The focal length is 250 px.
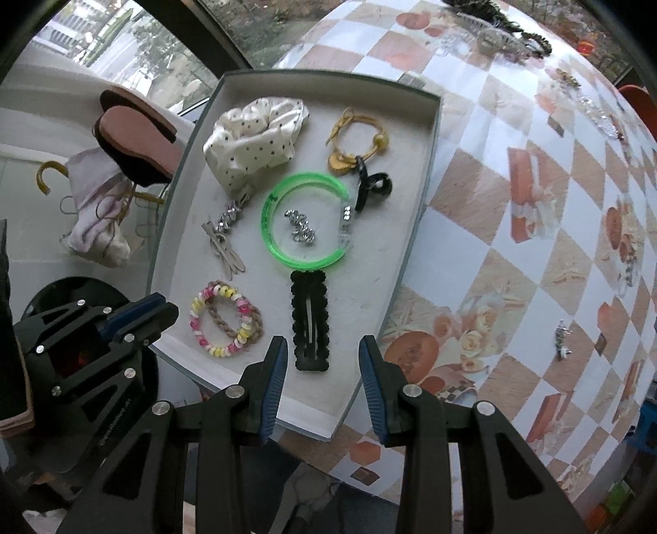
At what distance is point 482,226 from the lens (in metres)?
0.17

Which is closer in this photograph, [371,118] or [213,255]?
[371,118]

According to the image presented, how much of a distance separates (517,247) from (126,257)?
62.5cm

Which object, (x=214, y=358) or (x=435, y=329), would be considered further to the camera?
(x=214, y=358)

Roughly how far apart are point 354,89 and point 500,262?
0.632 feet

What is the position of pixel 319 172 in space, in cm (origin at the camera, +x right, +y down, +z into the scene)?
(-0.2, -8.8, 19.5)

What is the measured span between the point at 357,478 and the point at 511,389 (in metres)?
0.17

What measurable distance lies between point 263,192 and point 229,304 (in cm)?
10.4

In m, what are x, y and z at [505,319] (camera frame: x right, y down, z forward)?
(0.156, 0.034, 0.171)

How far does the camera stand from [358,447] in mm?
200

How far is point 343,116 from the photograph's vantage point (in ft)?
0.61

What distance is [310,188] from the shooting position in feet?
0.65

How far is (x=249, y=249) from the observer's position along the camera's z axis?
21.0 centimetres

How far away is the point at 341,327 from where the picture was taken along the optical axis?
0.650 feet

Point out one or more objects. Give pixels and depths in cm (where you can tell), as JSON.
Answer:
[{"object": "polka-dot scrunchie", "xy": [255, 140], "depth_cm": 15.9}, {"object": "green bangle", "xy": [272, 242]}, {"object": "white tray", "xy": [414, 135], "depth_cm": 18.1}, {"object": "checkered table", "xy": [534, 247], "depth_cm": 16.3}, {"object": "beaded coil bracelet", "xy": [223, 318]}, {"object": "black snap clip", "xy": [310, 320], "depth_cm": 19.8}]

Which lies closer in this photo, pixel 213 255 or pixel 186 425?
pixel 186 425

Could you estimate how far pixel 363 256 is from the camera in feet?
0.63

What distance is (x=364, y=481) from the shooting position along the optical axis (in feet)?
0.65
